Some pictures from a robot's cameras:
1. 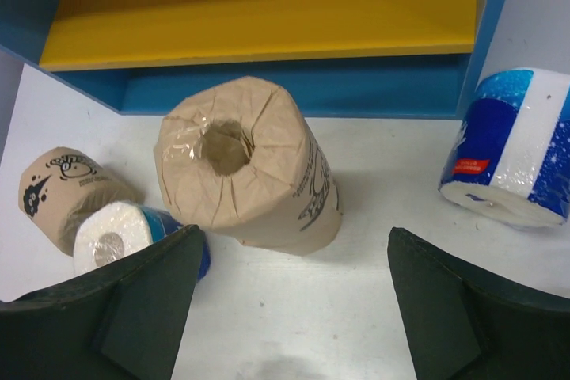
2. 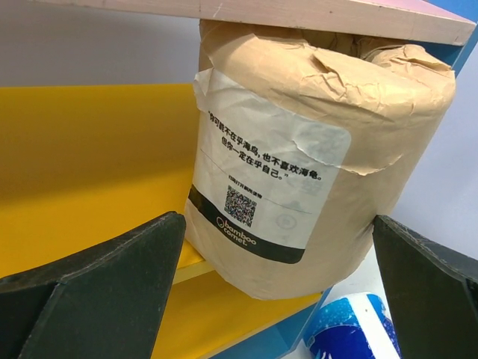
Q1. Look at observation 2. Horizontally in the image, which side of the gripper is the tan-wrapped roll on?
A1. right

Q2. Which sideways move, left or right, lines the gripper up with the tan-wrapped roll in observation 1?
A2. left

